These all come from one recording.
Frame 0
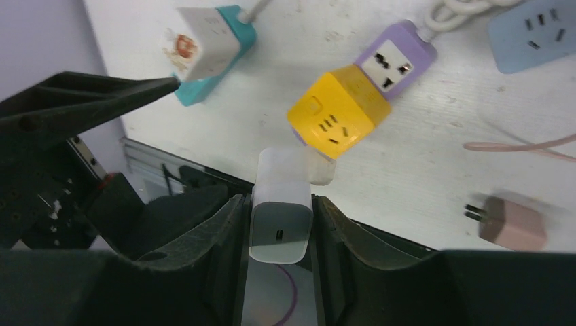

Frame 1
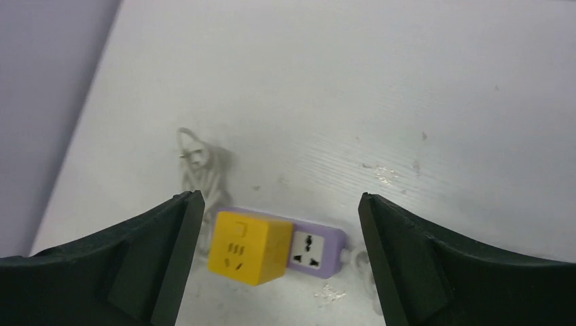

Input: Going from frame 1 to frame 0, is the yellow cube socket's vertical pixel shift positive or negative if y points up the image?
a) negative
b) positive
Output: b
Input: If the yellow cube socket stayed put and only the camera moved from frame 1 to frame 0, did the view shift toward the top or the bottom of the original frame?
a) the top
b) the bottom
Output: b
